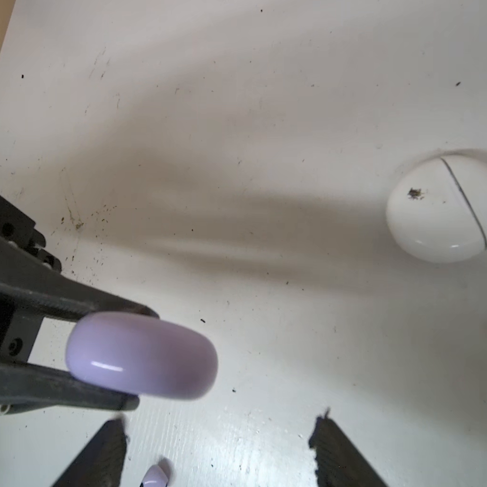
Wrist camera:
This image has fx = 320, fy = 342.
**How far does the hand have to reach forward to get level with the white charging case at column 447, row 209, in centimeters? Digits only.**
8.0

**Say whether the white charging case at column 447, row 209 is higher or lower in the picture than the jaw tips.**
higher

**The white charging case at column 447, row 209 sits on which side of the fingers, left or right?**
right

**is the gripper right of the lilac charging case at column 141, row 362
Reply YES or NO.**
YES

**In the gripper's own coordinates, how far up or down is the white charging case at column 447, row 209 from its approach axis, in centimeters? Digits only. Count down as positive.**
-3.8

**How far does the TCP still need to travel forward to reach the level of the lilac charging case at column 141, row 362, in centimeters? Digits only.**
0.9

